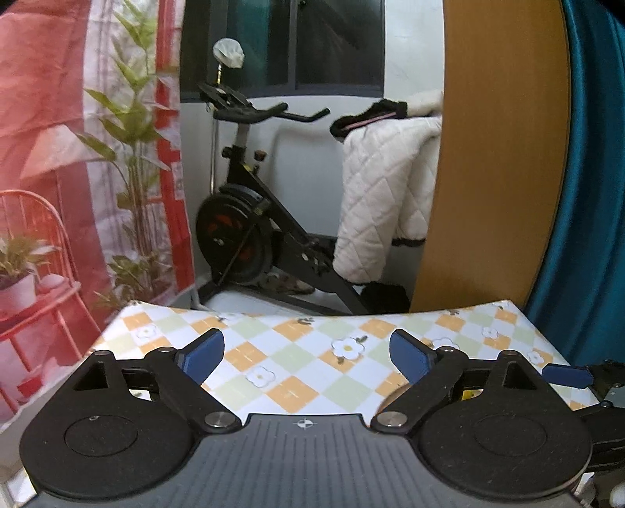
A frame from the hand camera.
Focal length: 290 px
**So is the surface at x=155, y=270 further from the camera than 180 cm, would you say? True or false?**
false

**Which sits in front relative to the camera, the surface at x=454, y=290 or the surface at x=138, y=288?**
the surface at x=454, y=290

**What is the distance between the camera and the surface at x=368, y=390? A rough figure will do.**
39 cm

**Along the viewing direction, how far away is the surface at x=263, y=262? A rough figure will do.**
131 cm

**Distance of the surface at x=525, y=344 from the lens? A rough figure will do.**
45 cm

